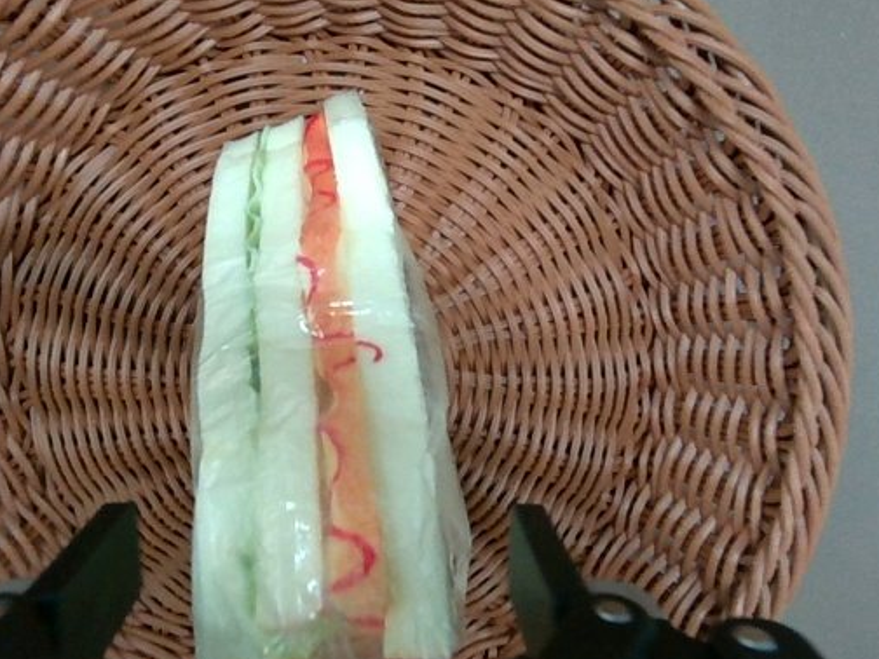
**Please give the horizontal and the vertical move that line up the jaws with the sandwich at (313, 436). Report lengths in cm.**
left: 0.1, up: 3.0

